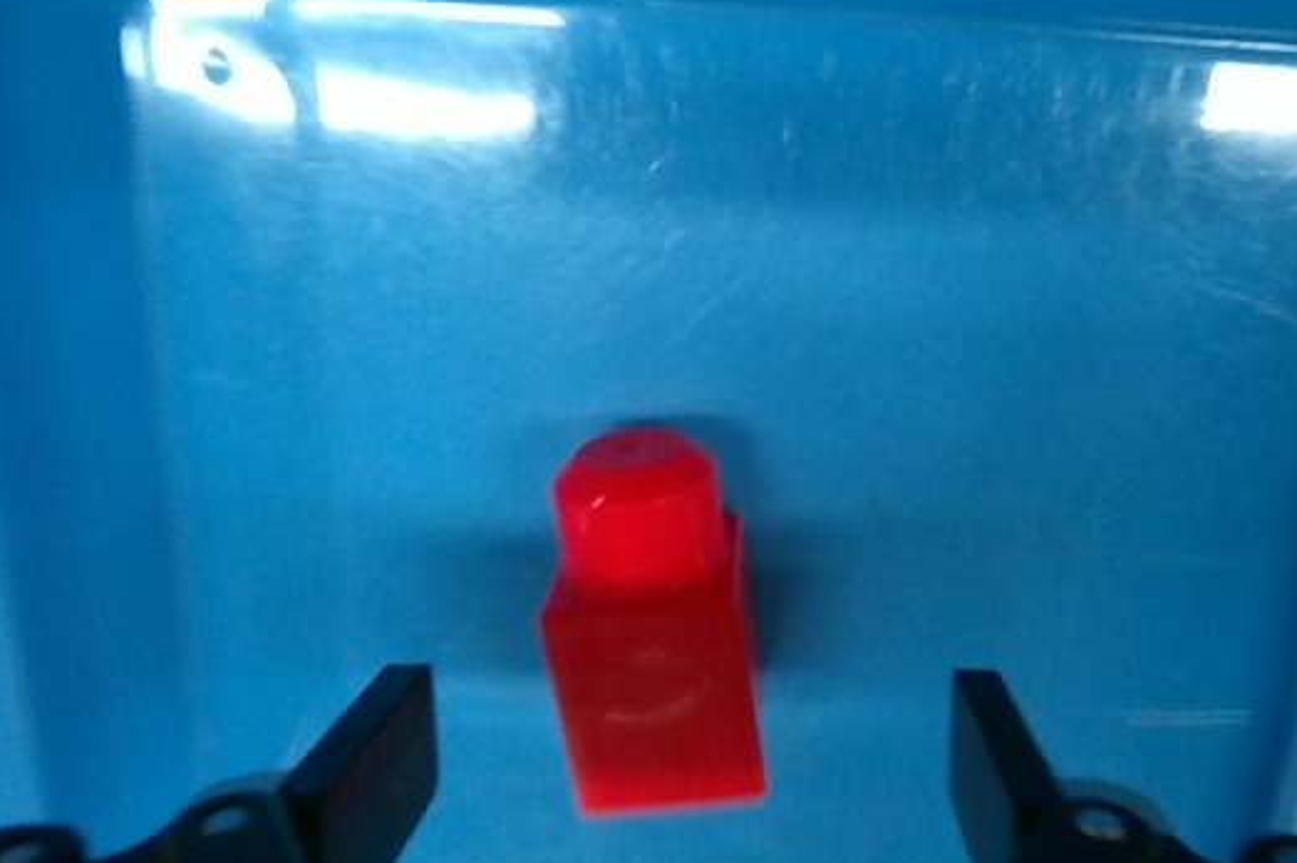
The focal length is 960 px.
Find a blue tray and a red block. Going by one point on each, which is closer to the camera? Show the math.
Blue tray: at (1067, 388), depth ≈ 16.9 cm
Red block: at (655, 631), depth ≈ 14.8 cm
Comparison: 14.8 < 16.9
Closer to the camera: red block
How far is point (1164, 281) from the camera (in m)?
0.164
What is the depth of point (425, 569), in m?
0.178
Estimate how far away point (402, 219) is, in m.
0.160
